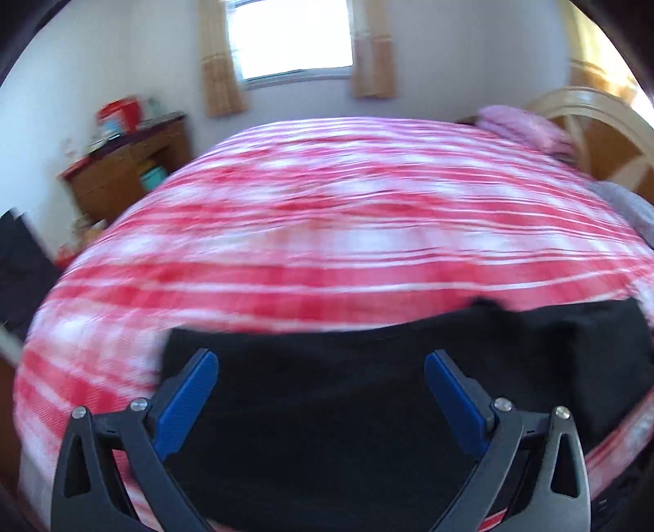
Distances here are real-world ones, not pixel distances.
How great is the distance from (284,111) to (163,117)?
113.2cm

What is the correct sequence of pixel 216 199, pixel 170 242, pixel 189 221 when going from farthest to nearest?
pixel 216 199 → pixel 189 221 → pixel 170 242

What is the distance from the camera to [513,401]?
0.123m

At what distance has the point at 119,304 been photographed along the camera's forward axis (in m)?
0.208

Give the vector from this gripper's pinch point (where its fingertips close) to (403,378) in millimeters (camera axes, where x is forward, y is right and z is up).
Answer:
(15, 54, -29)

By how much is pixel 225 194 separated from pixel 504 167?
2.307 feet

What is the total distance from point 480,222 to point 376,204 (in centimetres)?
15.7

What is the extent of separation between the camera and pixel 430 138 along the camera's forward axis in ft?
2.397

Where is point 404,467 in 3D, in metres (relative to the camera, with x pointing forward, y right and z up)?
(0.111, 0.050, -0.111)

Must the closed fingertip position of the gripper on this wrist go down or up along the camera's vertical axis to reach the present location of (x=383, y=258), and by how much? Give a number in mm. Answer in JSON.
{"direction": "up", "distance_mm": 57}

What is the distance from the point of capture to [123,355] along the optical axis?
0.164 meters

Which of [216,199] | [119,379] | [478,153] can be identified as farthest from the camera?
[478,153]

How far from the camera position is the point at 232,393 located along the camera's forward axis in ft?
0.468

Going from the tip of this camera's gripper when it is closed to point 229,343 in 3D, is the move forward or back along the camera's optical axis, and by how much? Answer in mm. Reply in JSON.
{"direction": "forward", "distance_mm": 39}

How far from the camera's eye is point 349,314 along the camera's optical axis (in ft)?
0.669

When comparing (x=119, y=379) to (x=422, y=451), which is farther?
(x=119, y=379)

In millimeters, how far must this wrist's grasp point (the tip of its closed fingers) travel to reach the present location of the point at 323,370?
33

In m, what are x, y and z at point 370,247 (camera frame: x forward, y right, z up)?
(0.271, 0.056, 0.035)

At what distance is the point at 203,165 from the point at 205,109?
6.325ft

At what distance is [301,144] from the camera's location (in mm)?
672

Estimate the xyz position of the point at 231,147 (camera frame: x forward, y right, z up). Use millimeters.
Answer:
(755, -308, 461)

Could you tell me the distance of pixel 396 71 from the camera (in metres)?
1.493

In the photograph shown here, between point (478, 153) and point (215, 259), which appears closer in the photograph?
point (215, 259)

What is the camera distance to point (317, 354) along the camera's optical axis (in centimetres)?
16.2

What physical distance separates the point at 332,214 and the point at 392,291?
156mm

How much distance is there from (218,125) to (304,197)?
2190mm

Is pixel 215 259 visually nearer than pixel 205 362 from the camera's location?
No
